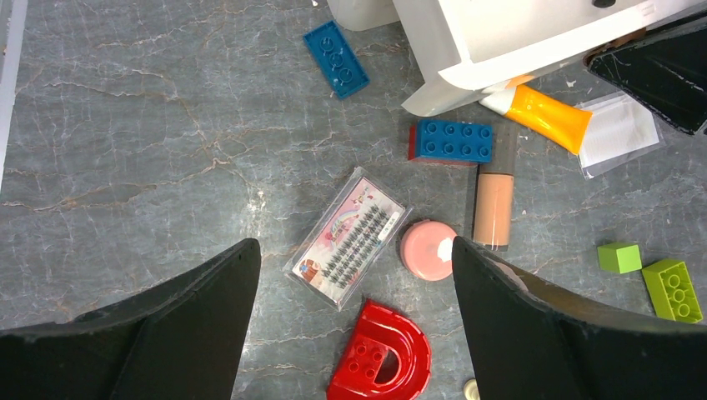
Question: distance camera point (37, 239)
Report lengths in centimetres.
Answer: The distance between the lens and point (37, 239) is 29.8 centimetres.

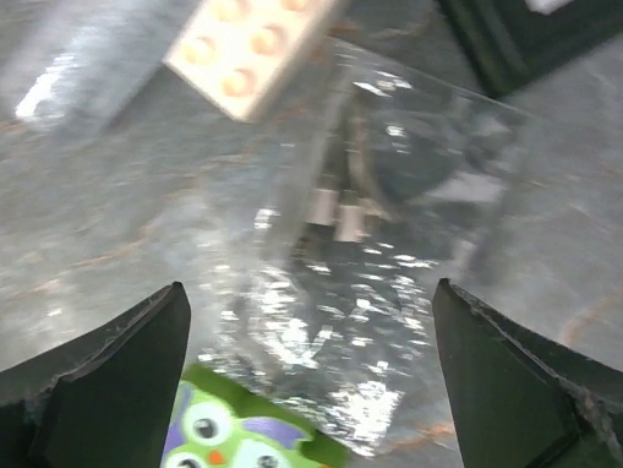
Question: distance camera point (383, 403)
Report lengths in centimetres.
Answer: The distance between the lens and point (383, 403) is 19.8 centimetres.

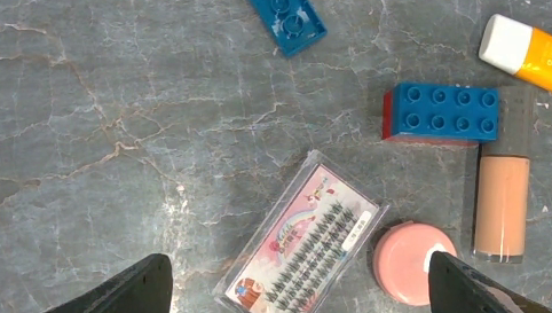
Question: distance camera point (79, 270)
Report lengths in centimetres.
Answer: The distance between the lens and point (79, 270) is 32.1 centimetres.

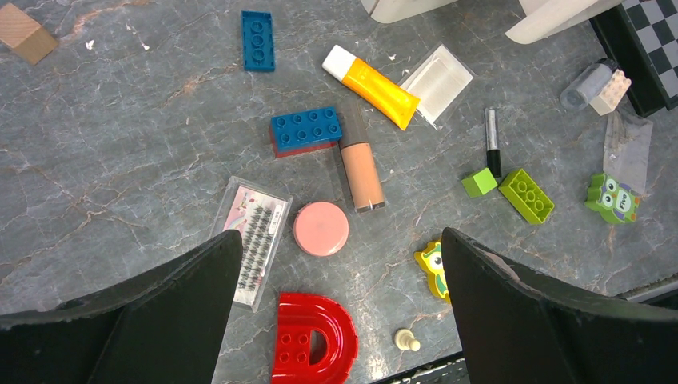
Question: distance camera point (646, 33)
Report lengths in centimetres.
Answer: The distance between the lens and point (646, 33) is 49.7 centimetres.

